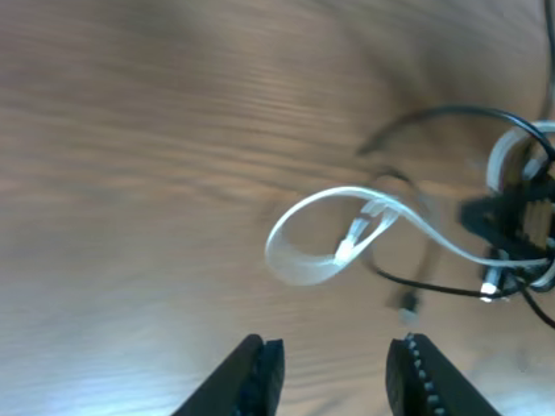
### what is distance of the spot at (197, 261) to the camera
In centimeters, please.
35 cm

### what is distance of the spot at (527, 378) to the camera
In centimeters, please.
49 cm

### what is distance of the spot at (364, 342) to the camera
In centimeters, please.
40 cm

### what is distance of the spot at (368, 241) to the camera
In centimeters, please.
42 cm

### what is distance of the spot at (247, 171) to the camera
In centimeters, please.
38 cm

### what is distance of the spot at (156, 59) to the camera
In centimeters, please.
36 cm

